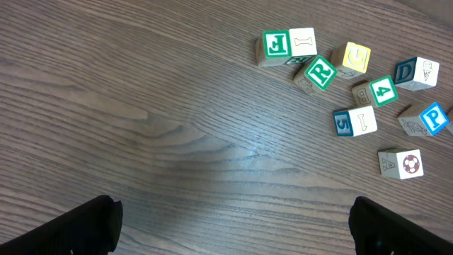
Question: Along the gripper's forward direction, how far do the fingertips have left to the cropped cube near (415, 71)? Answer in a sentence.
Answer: The fingertips would draw even with the cropped cube near (415, 71) after a forward move of 20 centimetres.

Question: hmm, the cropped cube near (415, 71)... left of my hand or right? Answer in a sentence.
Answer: In this image, the cropped cube near (415, 71) sits on the gripper's right.

